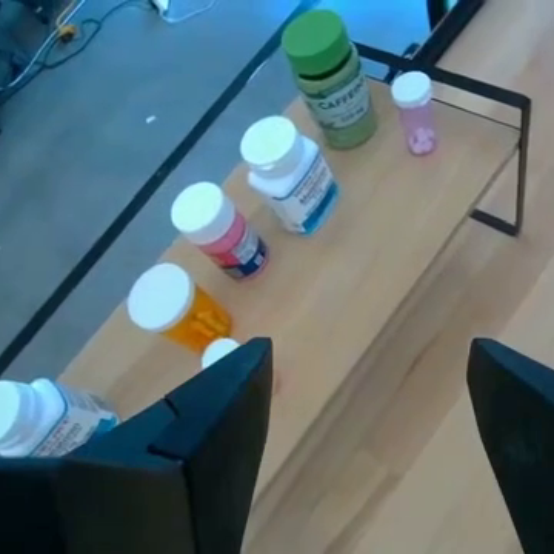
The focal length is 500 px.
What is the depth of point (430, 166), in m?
0.376
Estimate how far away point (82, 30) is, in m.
2.169
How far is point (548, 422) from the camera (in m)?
0.075
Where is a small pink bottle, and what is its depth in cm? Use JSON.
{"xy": [410, 85], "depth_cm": 33.3}
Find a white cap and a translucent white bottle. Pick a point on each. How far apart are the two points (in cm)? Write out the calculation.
White cap: pixel (160, 294), depth ~ 31.6 cm
Translucent white bottle: pixel (291, 177), depth ~ 33.1 cm
Offset across the image ~ 11.3 cm
Depth offset = 33.1 - 31.6 = 1.5 cm
Distance = sqrt(offset across the image**2 + depth offset**2) = sqrt(11.3**2 + 1.5**2) = 11.4 cm
